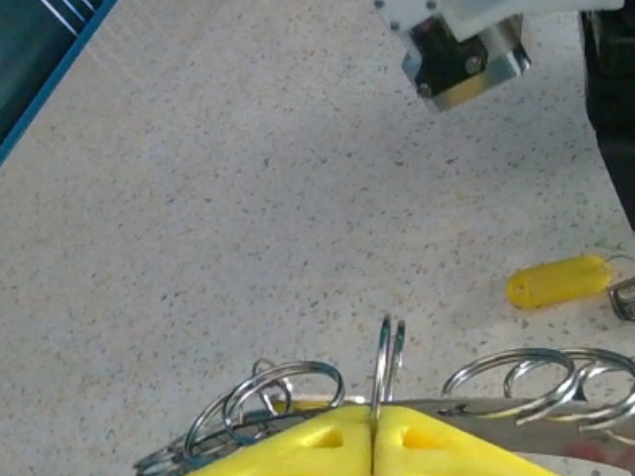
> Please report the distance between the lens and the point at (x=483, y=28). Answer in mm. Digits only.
196
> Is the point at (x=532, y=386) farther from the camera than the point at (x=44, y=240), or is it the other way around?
point at (x=44, y=240)
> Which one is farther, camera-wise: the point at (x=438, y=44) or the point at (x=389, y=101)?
point at (x=389, y=101)
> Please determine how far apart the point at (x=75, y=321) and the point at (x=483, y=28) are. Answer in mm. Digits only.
329
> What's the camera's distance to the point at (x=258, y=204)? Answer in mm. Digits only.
405
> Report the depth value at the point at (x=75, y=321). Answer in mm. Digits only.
420
